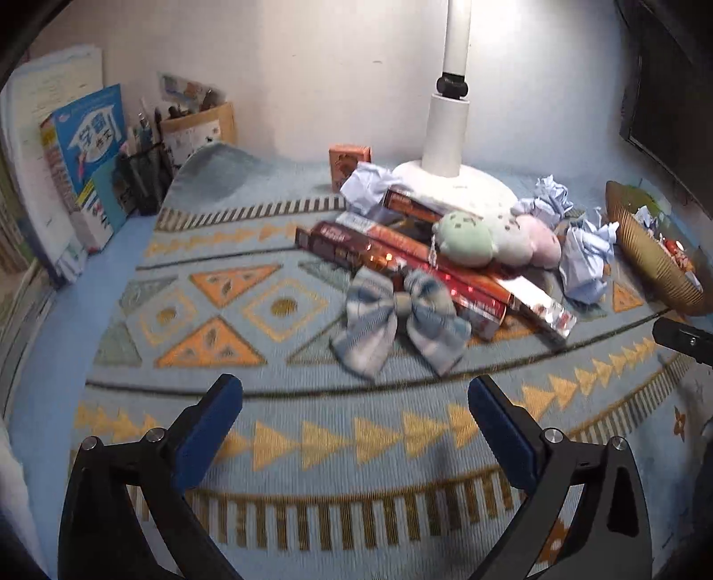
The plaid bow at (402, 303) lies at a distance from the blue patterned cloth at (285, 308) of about 0.081 m.
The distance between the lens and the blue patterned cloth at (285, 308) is 0.187 m.
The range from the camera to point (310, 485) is 0.109 m.
